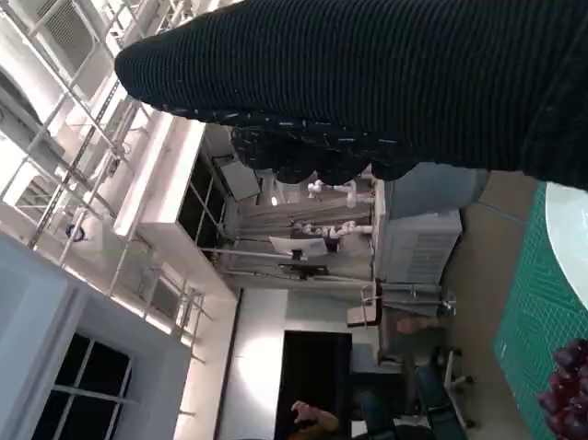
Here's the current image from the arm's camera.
Prompt: Say the depth of the glove at (x=368, y=82).
A. 5.1 inches B. 2.5 inches
Response: B

Prompt: Guess how far the surface at (x=302, y=38) is from the lens.
A. 8.6 inches B. 2.5 inches C. 3.8 inches D. 5.7 inches
Response: B

Prompt: Checking: how far is the surface at (x=532, y=410) from my camera right now?
A. 16.1 inches B. 31.3 inches
Response: A

Prompt: The surface at (x=302, y=38) from the surface at (x=517, y=143), distance?
A. 1.5 inches B. 1.0 inches C. 2.3 inches
Response: A

Prompt: How far would I have to move to get from the surface at (x=220, y=89) to the glove at (x=368, y=82) in a straight line?
A. 0.7 inches B. 1.2 inches
Response: B

Prompt: What distance is there between the surface at (x=562, y=125) and the surface at (x=251, y=97)?
A. 1.3 inches B. 2.0 inches C. 3.2 inches D. 0.8 inches
Response: B

Prompt: Measure the surface at (x=211, y=101) to the surface at (x=532, y=410), straight line.
A. 19.5 inches B. 12.5 inches
Response: A

